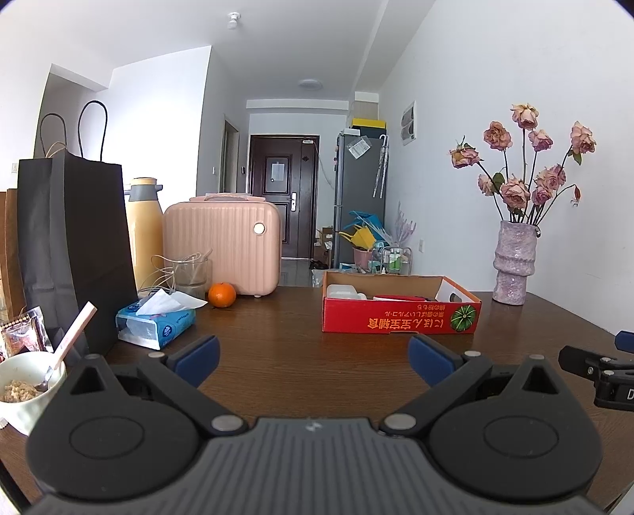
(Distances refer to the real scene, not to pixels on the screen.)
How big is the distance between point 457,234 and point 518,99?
0.85 m

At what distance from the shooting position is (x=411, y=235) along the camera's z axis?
2357mm

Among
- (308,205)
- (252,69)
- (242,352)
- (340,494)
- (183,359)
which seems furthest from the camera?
(308,205)

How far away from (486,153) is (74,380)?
1.55 meters

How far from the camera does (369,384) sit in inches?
15.27

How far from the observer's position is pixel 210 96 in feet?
8.91

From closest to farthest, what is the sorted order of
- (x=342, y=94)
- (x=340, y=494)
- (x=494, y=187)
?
1. (x=340, y=494)
2. (x=494, y=187)
3. (x=342, y=94)

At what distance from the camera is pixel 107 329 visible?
39.7 cm

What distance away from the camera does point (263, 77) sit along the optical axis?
134.33 inches

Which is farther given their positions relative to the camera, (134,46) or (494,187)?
(134,46)

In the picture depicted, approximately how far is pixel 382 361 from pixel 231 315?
1.093ft

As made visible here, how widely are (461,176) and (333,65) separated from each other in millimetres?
2499

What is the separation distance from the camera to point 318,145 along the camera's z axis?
4.71 meters

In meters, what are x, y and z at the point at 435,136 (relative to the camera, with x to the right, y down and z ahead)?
(0.826, -0.874, 1.789)

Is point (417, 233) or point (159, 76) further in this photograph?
point (159, 76)

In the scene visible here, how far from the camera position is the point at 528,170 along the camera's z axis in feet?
2.81

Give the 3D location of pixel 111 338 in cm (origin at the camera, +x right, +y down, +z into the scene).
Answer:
(-34.8, 12.8, 40.8)

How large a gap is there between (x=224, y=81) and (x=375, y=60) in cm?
181.3

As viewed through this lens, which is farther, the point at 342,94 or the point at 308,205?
the point at 308,205

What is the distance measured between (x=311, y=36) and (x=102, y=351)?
3119mm

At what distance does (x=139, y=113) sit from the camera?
8.215ft

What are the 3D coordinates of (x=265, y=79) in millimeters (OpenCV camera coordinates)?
(-684, -2533, 3466)

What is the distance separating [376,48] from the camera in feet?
7.60
